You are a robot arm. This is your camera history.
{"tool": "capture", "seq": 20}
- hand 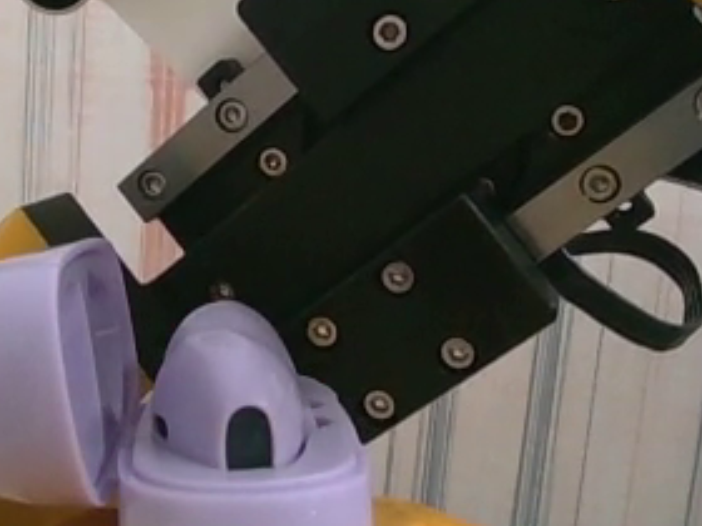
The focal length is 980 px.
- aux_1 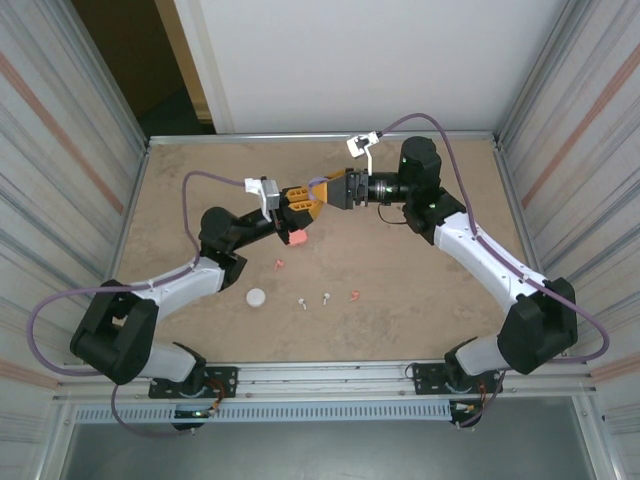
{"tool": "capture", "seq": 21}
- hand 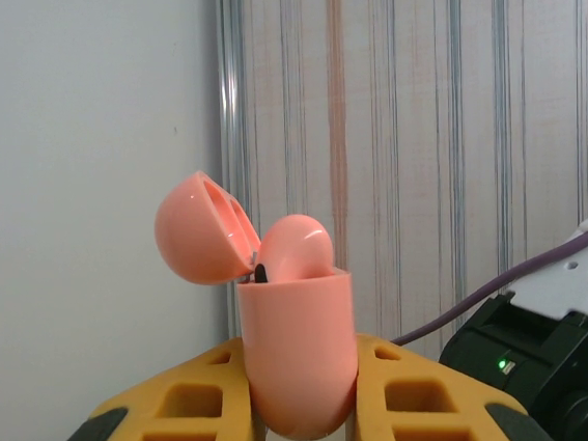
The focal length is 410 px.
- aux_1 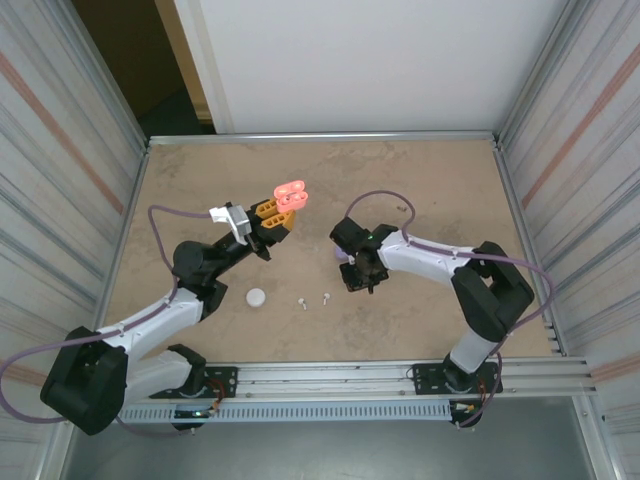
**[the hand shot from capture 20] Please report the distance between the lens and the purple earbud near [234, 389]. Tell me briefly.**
Estimated at 2.9 inches.

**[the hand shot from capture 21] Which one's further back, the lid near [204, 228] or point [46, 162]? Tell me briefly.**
That's point [46, 162].

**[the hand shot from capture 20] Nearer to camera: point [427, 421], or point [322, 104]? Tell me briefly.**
Pretty sure it's point [322, 104].

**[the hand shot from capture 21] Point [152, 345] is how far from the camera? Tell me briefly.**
Maybe 32.0 inches.

